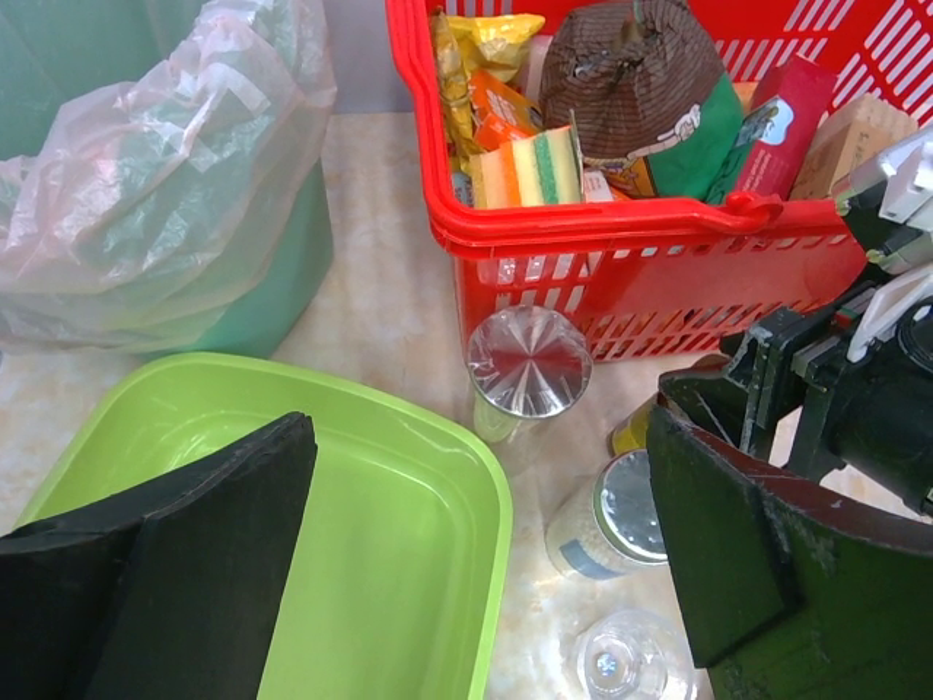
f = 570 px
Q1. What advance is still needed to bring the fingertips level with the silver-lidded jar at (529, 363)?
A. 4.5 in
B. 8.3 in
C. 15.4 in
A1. A.

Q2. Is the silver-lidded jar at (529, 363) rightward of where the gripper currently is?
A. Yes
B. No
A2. A.

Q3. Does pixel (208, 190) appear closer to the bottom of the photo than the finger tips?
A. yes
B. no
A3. B.

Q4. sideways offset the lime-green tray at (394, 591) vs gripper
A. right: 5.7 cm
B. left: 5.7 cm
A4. B.

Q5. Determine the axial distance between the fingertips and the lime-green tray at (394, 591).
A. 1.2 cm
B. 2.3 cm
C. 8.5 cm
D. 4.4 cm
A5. D.

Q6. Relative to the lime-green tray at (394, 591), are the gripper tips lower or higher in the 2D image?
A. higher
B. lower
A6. A.

